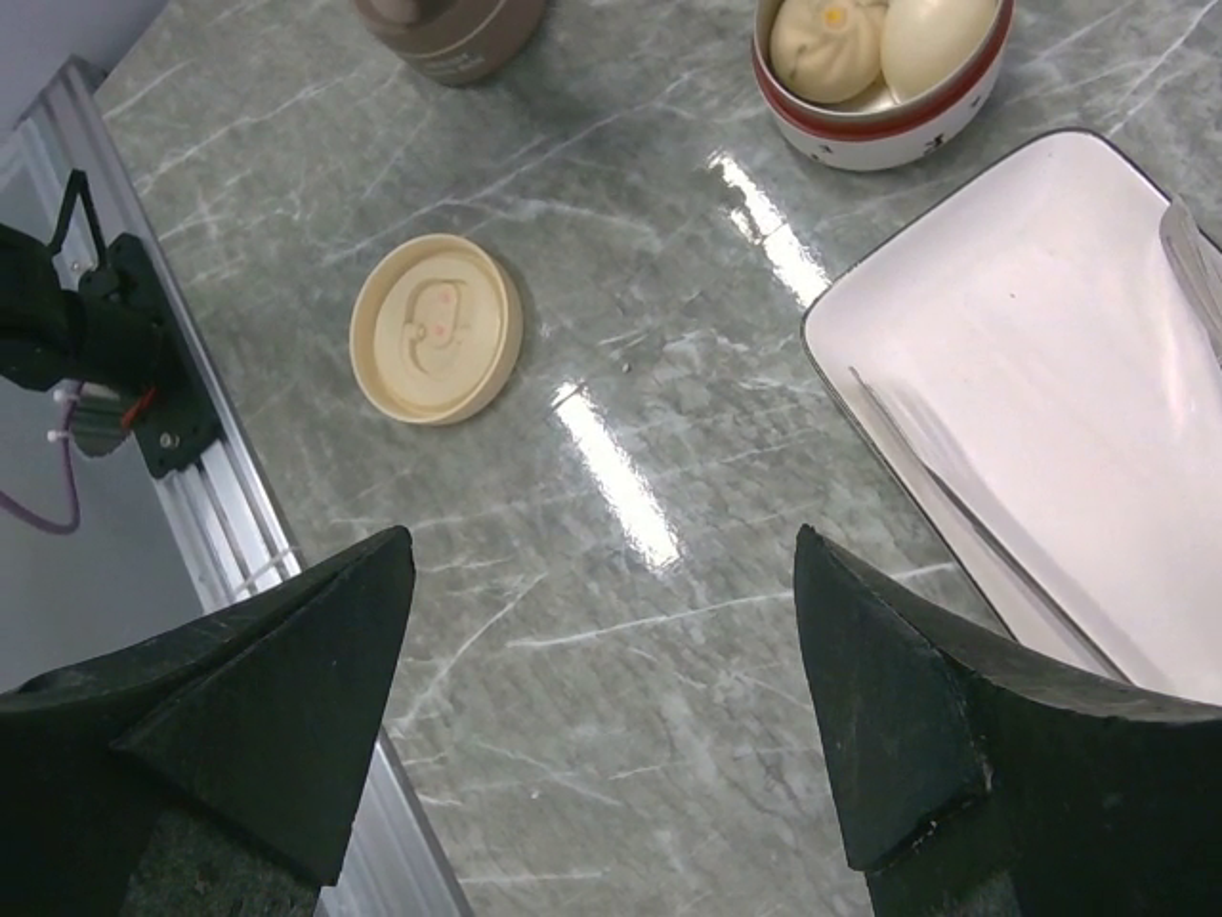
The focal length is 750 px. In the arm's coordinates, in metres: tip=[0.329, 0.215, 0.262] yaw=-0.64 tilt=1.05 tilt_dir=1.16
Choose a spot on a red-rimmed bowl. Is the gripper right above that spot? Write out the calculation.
Red-rimmed bowl: pixel (871, 132)
Spot straight below the gripper: (804, 549)
Offset right in the picture ≈ 0.044 m
Offset up in the picture ≈ 0.189 m
Picture right, in the arm's axes = (cos(yaw), sin(yaw)) = (cos(-0.64), sin(-0.64)) = (0.802, -0.597)
Picture up, in the arm's axes = (-sin(yaw), cos(yaw)) = (0.597, 0.802)
Move = offset right · picture right + offset up · picture up = 0.044 · (0.802, -0.597) + 0.189 · (0.597, 0.802) = (0.148, 0.125) m
New position = tip + move = (0.329, 0.215) + (0.148, 0.125) = (0.477, 0.340) m
Length of the move = √(0.148² + 0.125²) = 0.194 m
Lined up (within 0.02 m)? 0.194 ≥ 0.02, so no
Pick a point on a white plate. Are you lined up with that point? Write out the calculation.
White plate: pixel (1028, 285)
Spot straight below the gripper: (804, 549)
Offset right in the picture ≈ 0.107 m
Offset up in the picture ≈ 0.119 m
Picture right, in the arm's axes = (cos(yaw), sin(yaw)) = (cos(-0.64), sin(-0.64)) = (0.802, -0.597)
Picture up, in the arm's axes = (-sin(yaw), cos(yaw)) = (0.597, 0.802)
Move = offset right · picture right + offset up · picture up = 0.107 · (0.802, -0.597) + 0.119 · (0.597, 0.802) = (0.157, 0.032) m
New position = tip + move = (0.329, 0.215) + (0.157, 0.032) = (0.486, 0.247) m
Length of the move = √(0.157² + 0.032²) = 0.160 m
Lined up (within 0.02 m)? 0.160 ≥ 0.02, so no
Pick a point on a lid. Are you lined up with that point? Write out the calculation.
Lid: pixel (434, 342)
Spot straight below the gripper: (804, 549)
Offset right in the picture ≈ -0.222 m
Offset up in the picture ≈ 0.128 m
Picture right, in the arm's axes = (cos(yaw), sin(yaw)) = (cos(-0.64), sin(-0.64)) = (0.802, -0.597)
Picture up, in the arm's axes = (-sin(yaw), cos(yaw)) = (0.597, 0.802)
Move = offset right · picture right + offset up · picture up = -0.222 · (0.802, -0.597) + 0.128 · (0.597, 0.802) = (-0.102, 0.235) m
New position = tip + move = (0.329, 0.215) + (-0.102, 0.235) = (0.227, 0.450) m
Length of the move = √((-0.102)² + 0.235²) = 0.256 m
Lined up (within 0.02 m)? 0.256 ≥ 0.02, so no
